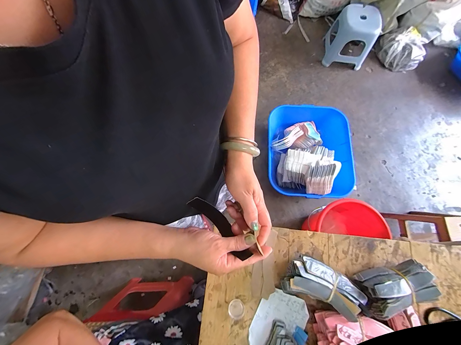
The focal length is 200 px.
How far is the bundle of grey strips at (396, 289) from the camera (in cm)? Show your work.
Edges: (368, 305), (435, 278)
Real size ≈ 19.1 cm
Size in pixels = sqrt((435 - 368)^2 + (305 - 278)^2) = 72 px
Depth = focal length * real size / size in pixels = 200 * 19.1 / 72 = 53.1 cm
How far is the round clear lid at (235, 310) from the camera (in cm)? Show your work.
Edges: (236, 298), (236, 320)
Real size ≈ 5.9 cm
Size in pixels = 320 - 298 = 22 px
Depth = focal length * real size / size in pixels = 200 * 5.9 / 22 = 53.6 cm
